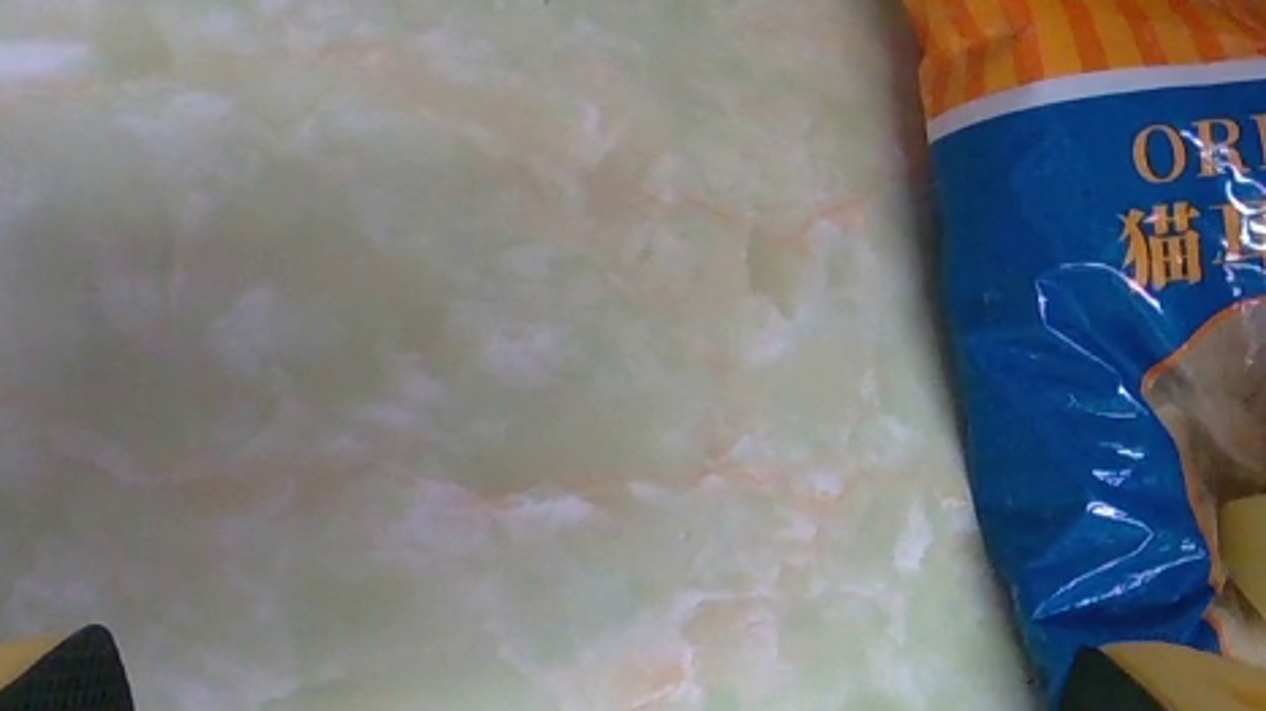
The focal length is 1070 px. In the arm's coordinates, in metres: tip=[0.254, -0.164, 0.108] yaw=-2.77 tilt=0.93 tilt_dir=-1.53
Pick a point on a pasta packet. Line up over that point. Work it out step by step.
Pasta packet: at (1188, 131)
Where the gripper would land: (366, 651)
Gap right in the image: about 0.157 m
Gap up in the image: about 0.107 m
Image right, in the arm's axes = (cos(yaw), sin(yaw)) = (cos(-2.77), sin(-2.77)) = (-0.932, -0.363)
Image up, in the arm's axes = (-sin(yaw), cos(yaw)) = (0.363, -0.932)
Move = gap right * image right + gap up * image up = 0.157 * (-0.932, -0.363) + 0.107 * (0.363, -0.932) = (-0.107, -0.157) m
New position = tip + move = (0.254, -0.164) + (-0.107, -0.157) = (0.147, -0.321) m
Length of the move = sqrt((-0.107)^2 + (-0.157)^2) = 0.190 m
Already lined up (within 0.02 m)? 0.190 >= 0.02, so no
